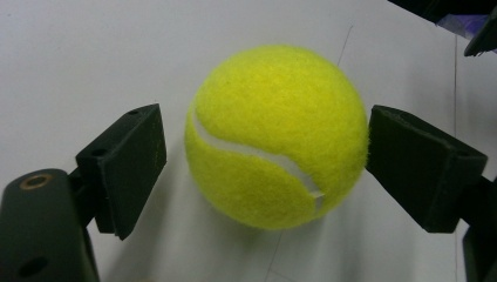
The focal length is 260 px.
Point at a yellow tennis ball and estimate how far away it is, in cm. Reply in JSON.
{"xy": [276, 135], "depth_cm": 6.7}
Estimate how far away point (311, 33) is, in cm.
18.6
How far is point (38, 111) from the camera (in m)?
0.11
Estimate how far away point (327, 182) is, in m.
0.07
